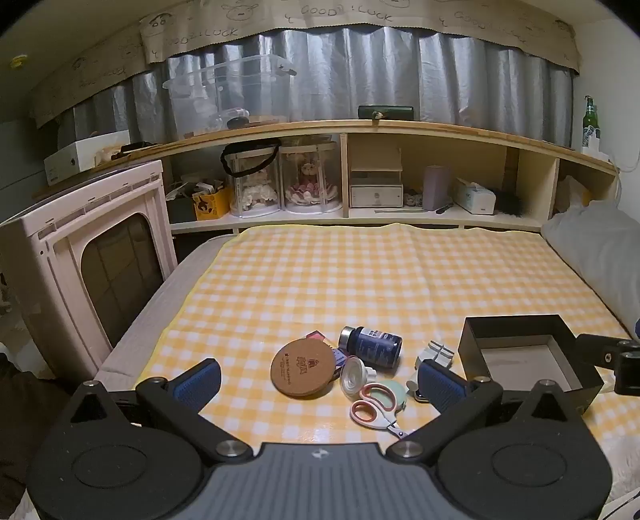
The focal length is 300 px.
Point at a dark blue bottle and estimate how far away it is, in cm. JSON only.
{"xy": [370, 346], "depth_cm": 42.7}
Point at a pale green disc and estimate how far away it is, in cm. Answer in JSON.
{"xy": [398, 388], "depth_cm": 38.9}
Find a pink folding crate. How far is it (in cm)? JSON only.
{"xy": [80, 256], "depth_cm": 39.1}
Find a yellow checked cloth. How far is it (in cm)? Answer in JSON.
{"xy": [320, 280], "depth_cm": 62.8}
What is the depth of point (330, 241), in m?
0.760
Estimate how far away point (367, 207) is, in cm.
90.4
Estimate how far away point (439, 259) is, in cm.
68.1
